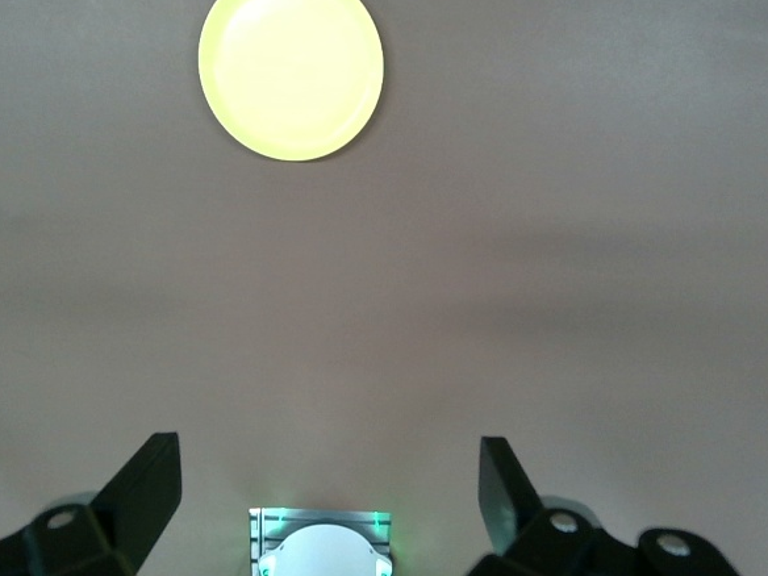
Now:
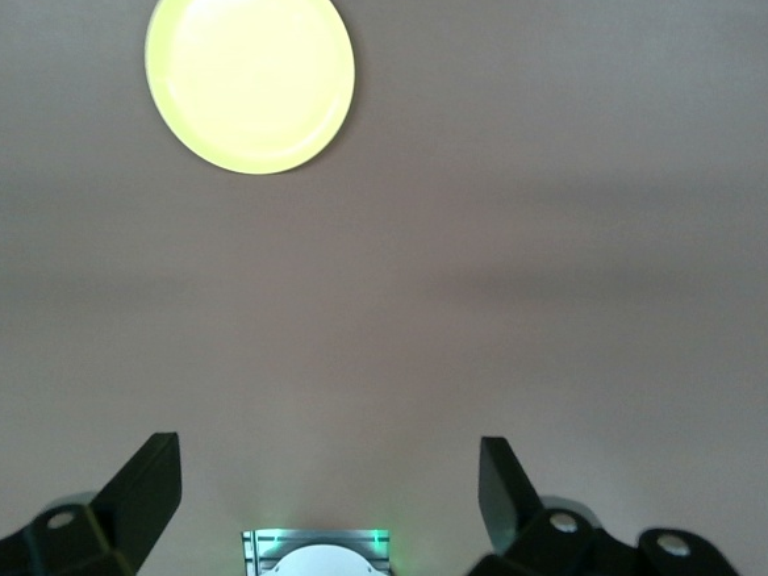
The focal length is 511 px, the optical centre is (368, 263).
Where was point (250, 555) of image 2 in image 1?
[255, 534]
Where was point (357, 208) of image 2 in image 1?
[378, 197]
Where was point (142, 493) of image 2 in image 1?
on the gripper
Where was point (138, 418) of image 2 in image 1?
[158, 392]
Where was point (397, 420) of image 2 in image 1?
[404, 403]
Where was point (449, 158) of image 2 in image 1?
[463, 155]
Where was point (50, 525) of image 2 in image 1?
on the gripper
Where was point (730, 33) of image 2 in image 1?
[716, 55]
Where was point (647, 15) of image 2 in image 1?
[644, 35]
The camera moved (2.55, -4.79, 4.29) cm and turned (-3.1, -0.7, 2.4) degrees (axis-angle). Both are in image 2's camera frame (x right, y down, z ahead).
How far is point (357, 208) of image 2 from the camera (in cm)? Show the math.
Same point in image 1: (378, 197)
Lens distortion: small
With the camera's turn undone = (378, 197) rotated by (3.1, 0.7, -2.4) degrees = (381, 168)
Disparity in y = 168 - 208 = -40 px
Pixels from centre = 168 - 263 = -95 px
Depth = (focal length * move down - pixels from centre * move ahead) / disparity = (511 * (-4.79) - (-95) * 4.29) / (-40) = (-2447.69 - (-407.55)) / (-40) = -2040.14 / (-40) = 51.0 cm
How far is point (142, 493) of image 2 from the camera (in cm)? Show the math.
Same point in image 1: it moves with the camera, so can't triangulate
Depth by eye: about 12.4 cm
